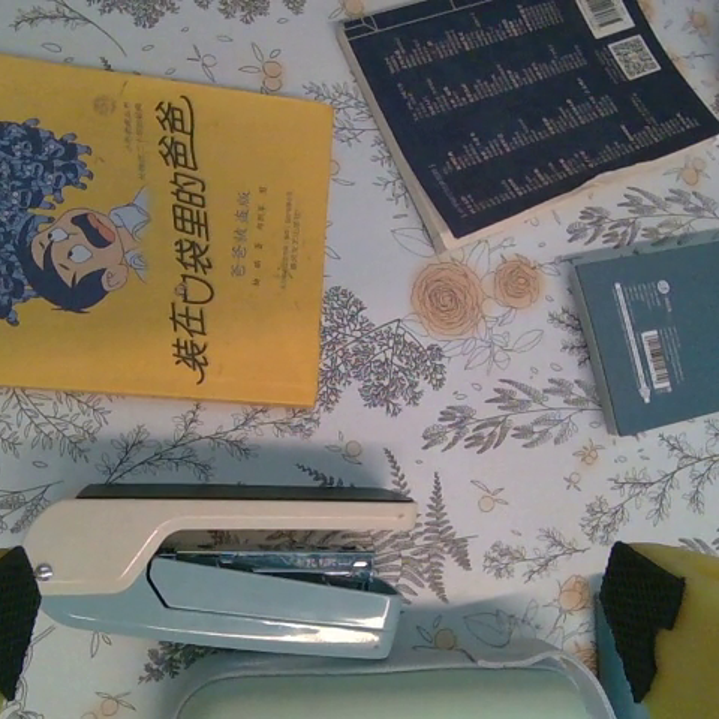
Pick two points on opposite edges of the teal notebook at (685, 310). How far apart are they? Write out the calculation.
Physical size ~ 9.5 cm
Edge pixels: (673, 242), (705, 416)
Size in pixels = sqrt((705 - 673)**2 + (416 - 242)**2) = 177 px
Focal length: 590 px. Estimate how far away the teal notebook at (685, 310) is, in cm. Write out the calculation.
Depth = focal length * physical size / size in pixels = 590 * 9.5 / 177 = 31.7 cm
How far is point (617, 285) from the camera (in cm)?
30.5
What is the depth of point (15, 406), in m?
0.248
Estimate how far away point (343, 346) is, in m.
0.283
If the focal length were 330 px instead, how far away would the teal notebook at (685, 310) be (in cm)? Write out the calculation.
Depth = focal length * physical size / size in pixels = 330 * 9.5 / 177 = 17.7 cm
